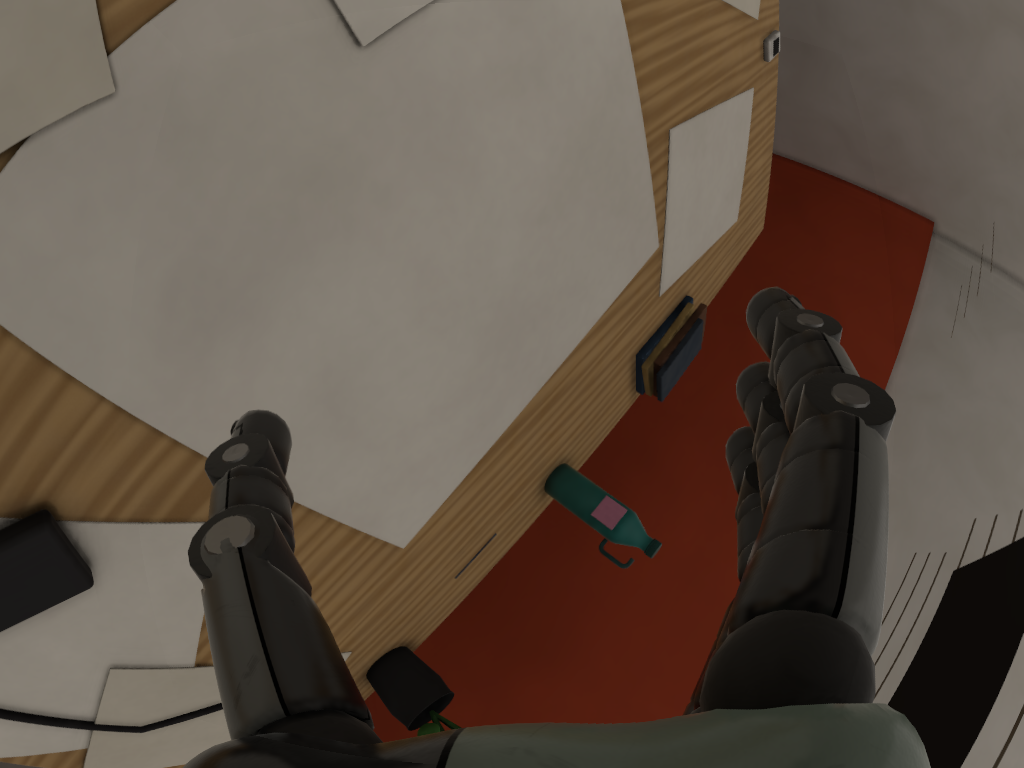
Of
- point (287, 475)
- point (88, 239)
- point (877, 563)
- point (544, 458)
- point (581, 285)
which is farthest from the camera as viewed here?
point (544, 458)

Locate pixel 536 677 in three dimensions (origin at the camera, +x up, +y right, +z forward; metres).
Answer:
(-0.888, 0.074, 1.292)

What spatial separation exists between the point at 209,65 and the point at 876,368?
204.4 cm

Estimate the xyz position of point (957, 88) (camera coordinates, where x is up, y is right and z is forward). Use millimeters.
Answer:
(1284, 1935, 1195)

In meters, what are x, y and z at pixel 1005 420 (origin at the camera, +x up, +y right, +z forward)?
(-0.149, 2.010, 1.255)

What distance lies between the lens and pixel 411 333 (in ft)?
1.770

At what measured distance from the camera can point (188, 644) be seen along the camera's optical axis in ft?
1.571

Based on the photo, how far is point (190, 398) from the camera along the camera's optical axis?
0.369 m

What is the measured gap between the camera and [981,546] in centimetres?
108.5

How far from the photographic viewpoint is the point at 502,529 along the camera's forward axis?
100.2 cm

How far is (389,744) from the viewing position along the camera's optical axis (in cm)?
3.5

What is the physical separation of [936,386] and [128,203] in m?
2.309

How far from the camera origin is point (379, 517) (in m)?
0.660

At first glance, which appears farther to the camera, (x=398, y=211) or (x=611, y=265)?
(x=611, y=265)

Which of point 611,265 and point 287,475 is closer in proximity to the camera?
point 287,475

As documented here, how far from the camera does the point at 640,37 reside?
0.555m

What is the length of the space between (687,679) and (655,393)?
0.852 metres

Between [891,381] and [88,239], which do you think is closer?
[88,239]

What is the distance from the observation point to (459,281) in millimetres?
555

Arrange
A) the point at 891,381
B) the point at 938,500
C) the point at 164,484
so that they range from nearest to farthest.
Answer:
the point at 164,484, the point at 938,500, the point at 891,381

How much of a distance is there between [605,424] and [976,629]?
2.921 ft

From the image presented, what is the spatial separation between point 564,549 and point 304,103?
1435 mm

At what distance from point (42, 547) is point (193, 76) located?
0.405m
